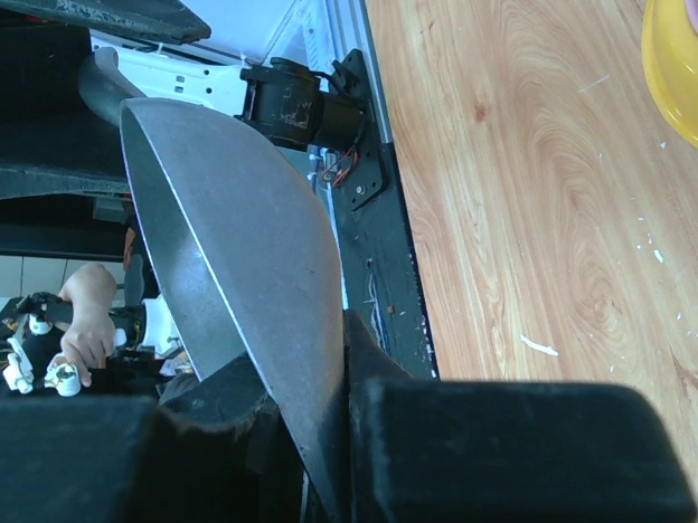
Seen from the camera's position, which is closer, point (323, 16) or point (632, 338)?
point (632, 338)

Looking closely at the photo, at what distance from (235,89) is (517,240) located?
0.318 m

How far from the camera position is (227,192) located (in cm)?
10.1

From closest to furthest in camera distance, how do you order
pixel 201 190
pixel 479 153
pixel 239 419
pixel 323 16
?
pixel 239 419
pixel 201 190
pixel 479 153
pixel 323 16

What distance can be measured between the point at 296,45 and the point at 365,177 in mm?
326

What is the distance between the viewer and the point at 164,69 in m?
0.481

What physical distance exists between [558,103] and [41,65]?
337mm

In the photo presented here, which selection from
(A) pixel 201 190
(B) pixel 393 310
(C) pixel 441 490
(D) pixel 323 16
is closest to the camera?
(C) pixel 441 490

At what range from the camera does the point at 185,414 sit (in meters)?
0.072

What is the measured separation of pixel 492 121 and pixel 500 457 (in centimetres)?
42.6

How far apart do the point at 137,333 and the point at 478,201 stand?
97.4cm

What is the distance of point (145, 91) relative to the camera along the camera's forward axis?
48.6cm

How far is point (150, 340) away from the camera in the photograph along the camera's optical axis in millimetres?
1148

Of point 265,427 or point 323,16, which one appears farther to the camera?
point 323,16

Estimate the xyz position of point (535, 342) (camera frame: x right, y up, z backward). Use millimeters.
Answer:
(143, -62, -370)

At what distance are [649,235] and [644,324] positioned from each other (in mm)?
57

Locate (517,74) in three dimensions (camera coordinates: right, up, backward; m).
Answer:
(0.141, 0.157, -0.399)

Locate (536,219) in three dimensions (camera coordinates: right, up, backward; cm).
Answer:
(14.6, 3.3, -37.5)

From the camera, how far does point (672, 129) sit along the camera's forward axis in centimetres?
29.9

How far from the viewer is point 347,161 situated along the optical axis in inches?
23.14

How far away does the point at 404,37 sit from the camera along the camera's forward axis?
52.9 cm

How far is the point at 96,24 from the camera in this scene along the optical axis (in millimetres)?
149

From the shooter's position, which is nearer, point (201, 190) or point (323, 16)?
point (201, 190)
